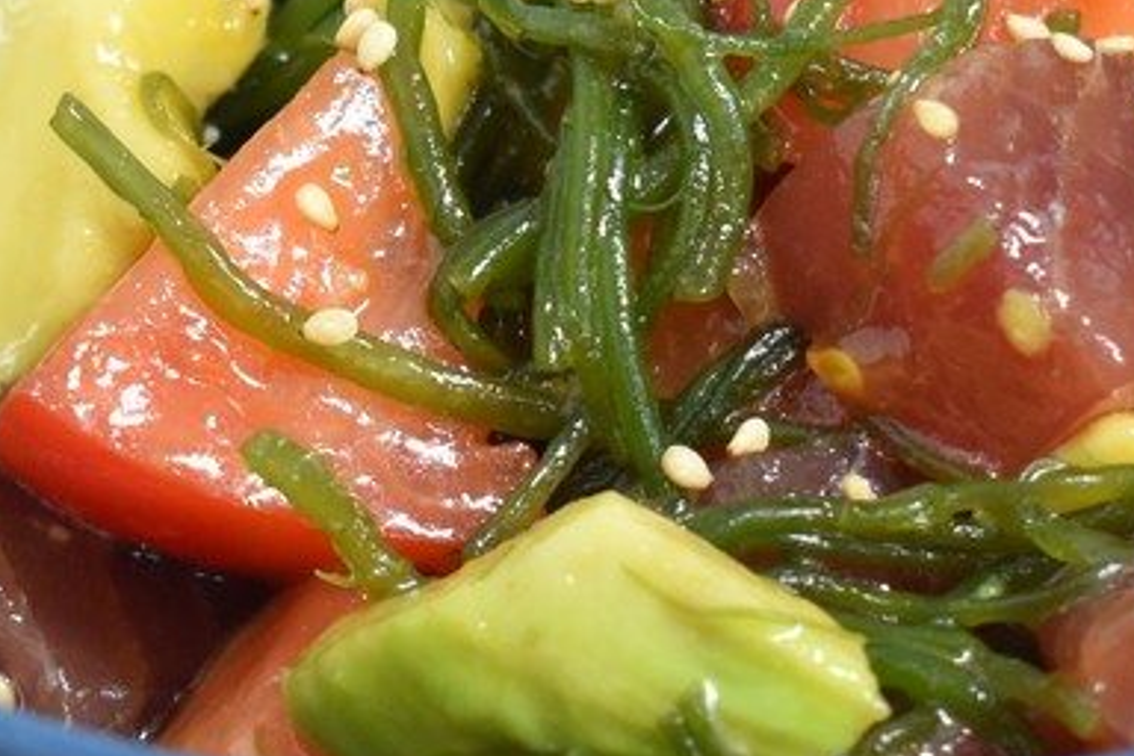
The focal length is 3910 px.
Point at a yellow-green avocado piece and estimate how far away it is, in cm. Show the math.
Location: (589, 671)
Endpoints: (287, 677), (866, 665)
Size in the image = sqrt((866 - 287)^2 + (677 - 665)^2) = 579 px
Real size ≈ 3.1 cm
Depth = focal length * real size / size in the image = 3910 * 3.1 / 579 = 20.9 cm
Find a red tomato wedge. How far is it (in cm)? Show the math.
Location: (222, 388)
Endpoints: (122, 535), (406, 175)
Size in the image = sqrt((406 - 122)^2 + (535 - 175)^2) = 459 px
Real size ≈ 2.8 cm
Depth = focal length * real size / size in the image = 3910 * 2.8 / 459 = 23.9 cm
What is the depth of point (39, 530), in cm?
24.4
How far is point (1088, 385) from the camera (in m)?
0.234
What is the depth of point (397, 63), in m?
0.253
